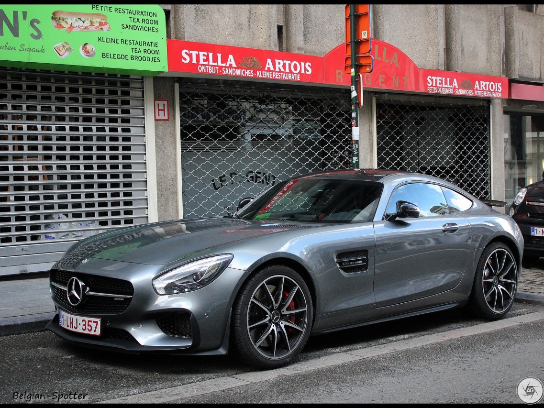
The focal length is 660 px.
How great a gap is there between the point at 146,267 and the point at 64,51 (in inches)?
199

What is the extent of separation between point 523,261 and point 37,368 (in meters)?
7.96

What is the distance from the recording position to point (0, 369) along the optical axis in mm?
4843

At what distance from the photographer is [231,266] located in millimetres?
4559

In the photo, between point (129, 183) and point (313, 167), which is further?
point (313, 167)

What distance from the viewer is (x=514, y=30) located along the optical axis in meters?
15.3

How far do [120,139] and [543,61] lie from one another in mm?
10941

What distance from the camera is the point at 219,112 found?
1098 cm

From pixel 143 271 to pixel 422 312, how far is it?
2681mm

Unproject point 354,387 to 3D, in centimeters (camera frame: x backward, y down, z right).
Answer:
(-430, 119, 54)

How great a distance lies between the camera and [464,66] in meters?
14.4

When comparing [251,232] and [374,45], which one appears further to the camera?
[374,45]

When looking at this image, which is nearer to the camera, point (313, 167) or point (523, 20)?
point (313, 167)

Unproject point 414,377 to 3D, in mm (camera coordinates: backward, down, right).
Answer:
(-4546, 1194, 980)

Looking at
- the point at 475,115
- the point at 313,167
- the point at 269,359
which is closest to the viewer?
the point at 269,359

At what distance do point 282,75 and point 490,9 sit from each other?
22.3 ft

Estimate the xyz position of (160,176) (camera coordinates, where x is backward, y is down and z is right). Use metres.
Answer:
(-10.31, -0.42, -1.73)

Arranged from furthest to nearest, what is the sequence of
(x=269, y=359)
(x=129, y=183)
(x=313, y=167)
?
(x=313, y=167) > (x=129, y=183) > (x=269, y=359)

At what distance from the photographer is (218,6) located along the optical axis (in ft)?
35.6

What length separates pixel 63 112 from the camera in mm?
9400

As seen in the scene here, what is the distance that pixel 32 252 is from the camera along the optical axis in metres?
9.05

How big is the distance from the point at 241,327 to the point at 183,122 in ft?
21.6

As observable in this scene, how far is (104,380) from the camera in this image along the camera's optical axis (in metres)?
4.50
